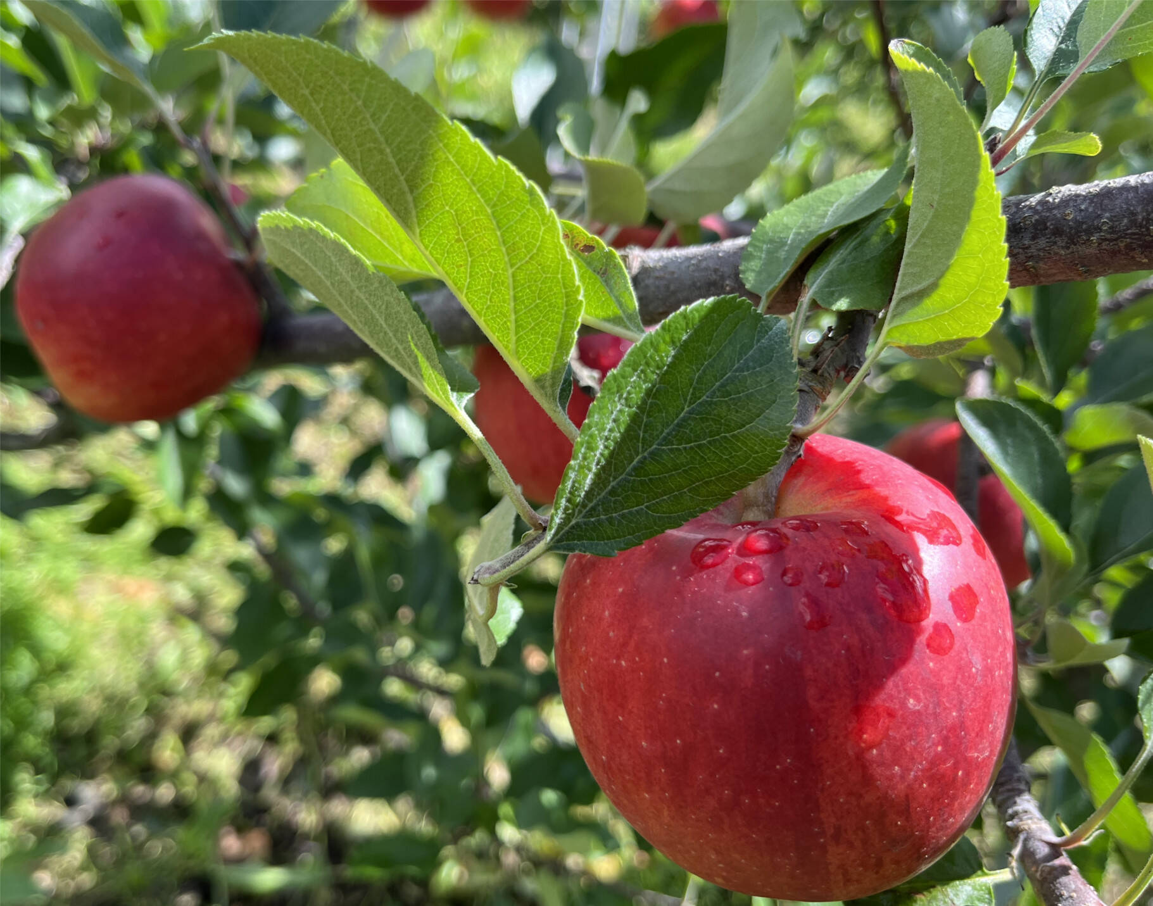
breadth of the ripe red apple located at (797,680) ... 7.9 centimetres
